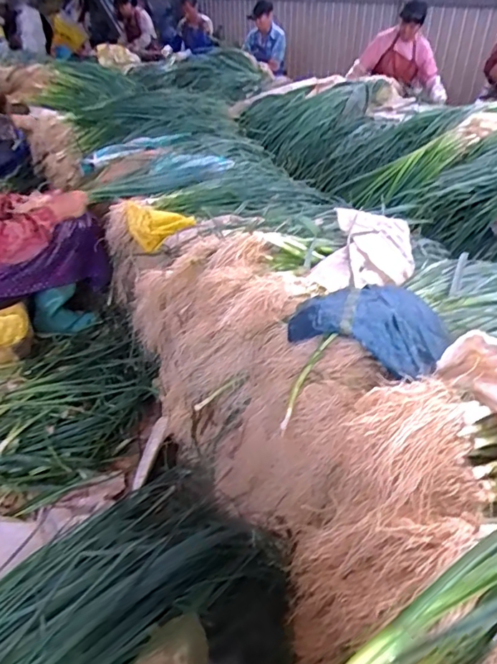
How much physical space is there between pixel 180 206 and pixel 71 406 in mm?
727

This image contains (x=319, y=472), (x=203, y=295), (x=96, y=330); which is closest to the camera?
(x=319, y=472)

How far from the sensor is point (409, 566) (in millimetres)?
507

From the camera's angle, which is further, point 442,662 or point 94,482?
point 94,482

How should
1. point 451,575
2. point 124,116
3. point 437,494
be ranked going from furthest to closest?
1. point 124,116
2. point 437,494
3. point 451,575

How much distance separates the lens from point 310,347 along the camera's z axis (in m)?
0.756

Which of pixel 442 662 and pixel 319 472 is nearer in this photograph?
pixel 442 662

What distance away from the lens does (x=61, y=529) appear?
1.074 metres

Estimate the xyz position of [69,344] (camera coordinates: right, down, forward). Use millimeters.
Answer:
(-611, 43, 1634)

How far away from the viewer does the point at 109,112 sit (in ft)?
6.994

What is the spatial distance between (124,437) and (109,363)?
294 mm

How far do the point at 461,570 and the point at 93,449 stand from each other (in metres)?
1.032

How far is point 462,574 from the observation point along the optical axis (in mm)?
399

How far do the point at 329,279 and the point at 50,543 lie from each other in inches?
32.74

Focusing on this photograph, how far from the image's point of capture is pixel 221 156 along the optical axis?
210.7 cm

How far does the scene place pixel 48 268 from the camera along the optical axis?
5.195ft

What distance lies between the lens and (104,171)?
77.61 inches

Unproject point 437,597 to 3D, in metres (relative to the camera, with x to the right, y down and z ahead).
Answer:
(0.155, 0.218, 0.394)

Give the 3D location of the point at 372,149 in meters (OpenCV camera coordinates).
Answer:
(0.554, -0.817, 2.153)

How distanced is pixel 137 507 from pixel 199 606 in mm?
323

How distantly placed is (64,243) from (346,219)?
3.223ft

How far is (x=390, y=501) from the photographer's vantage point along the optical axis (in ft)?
1.791

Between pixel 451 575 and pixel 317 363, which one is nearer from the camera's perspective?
pixel 451 575
